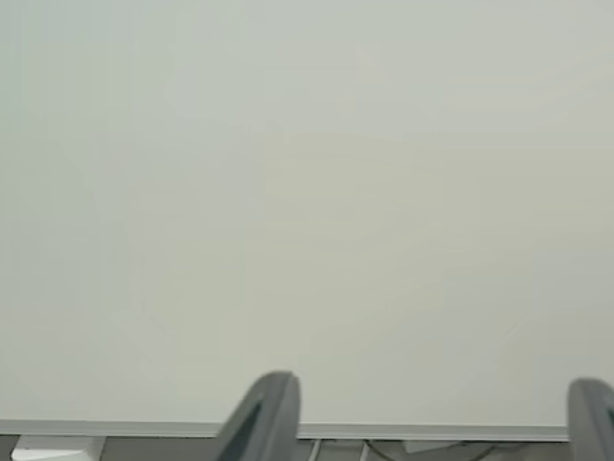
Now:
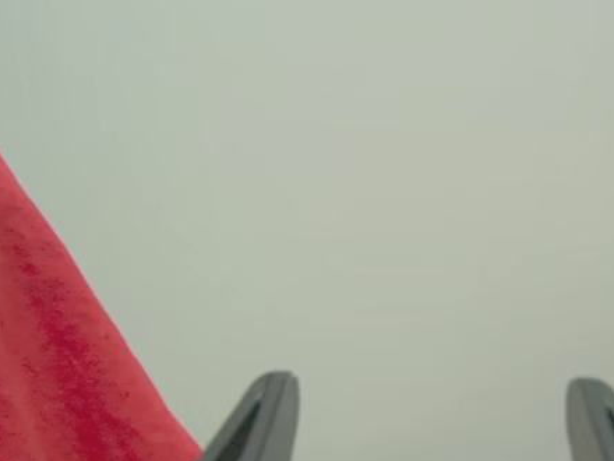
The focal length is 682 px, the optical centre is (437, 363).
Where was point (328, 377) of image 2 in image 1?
[256, 251]
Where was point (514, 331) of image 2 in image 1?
[480, 205]
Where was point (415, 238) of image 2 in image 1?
[362, 77]
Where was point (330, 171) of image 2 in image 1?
out of view
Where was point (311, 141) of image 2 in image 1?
out of view
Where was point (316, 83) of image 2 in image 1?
out of view
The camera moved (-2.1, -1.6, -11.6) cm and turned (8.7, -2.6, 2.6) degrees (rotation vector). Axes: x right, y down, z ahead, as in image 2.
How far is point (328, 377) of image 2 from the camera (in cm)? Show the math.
In image 1: (256, 251)
Lens distortion: small
With the camera's turn undone = (256, 251) rotated by (-8.7, 2.6, -2.6) degrees = (288, 364)
Parallax in x = 288 - 328 = -40 px
Pixels from centre = 288 - 437 = -149 px
Depth = (focal length * move right - pixels from centre * move ahead) / parallax = (682 * (-2.1) - (-149) * (-11.6)) / (-40) = (-1432.2 - 1728.4) / (-40) = -3160.6 / (-40) = 79.0 cm
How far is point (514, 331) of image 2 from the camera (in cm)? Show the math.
In image 1: (480, 205)
Lens distortion: small
With the camera's turn undone = (480, 205) rotated by (-8.7, 2.6, -2.6) degrees = (505, 308)
Parallax in y = 308 - 331 = -23 px
Pixels from centre = 308 - 363 = -55 px
Depth = (focal length * move down - pixels from centre * move ahead) / parallax = (682 * (-1.6) - (-55) * (-11.6)) / (-23) = (-1091.2 - 638) / (-23) = -1729.2 / (-23) = 75.2 cm
